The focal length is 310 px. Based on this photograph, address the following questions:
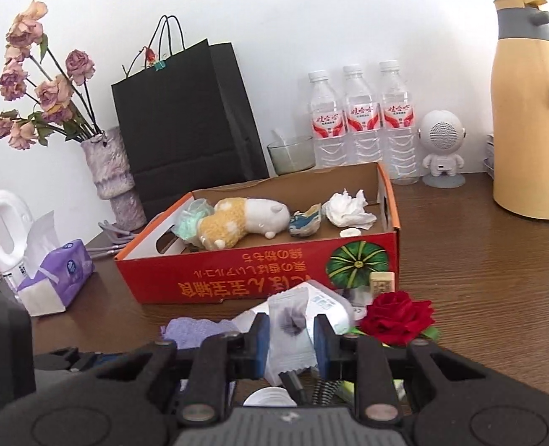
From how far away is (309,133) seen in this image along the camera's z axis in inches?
23.10

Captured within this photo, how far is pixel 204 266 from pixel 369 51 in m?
0.46

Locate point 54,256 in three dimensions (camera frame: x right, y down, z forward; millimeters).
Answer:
(-376, 49, 433)

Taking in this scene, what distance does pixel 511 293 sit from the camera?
23.0cm

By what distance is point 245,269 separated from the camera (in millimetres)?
303

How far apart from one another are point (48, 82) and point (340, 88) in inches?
22.01

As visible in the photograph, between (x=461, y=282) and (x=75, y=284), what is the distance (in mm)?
559

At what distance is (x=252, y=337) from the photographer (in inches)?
3.97

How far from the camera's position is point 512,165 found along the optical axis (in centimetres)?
33.1

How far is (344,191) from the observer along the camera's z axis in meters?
0.45

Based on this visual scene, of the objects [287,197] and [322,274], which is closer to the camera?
[322,274]

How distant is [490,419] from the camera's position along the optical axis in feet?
0.14

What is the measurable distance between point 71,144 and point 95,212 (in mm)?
212

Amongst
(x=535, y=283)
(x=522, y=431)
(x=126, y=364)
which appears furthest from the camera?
(x=535, y=283)

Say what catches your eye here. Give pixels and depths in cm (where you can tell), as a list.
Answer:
- thin plastic sachet (288, 339)
- cardboard box (248, 277): 30.9 cm

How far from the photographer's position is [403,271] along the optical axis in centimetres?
31.2

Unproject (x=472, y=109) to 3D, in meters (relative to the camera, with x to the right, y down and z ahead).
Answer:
(0.366, -0.222, 0.473)

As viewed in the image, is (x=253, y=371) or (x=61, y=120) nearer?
(x=253, y=371)
